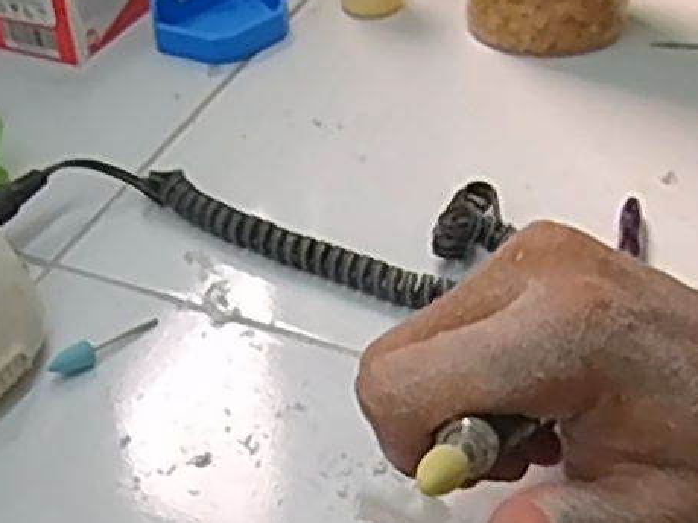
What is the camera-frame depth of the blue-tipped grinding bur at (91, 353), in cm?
40.8
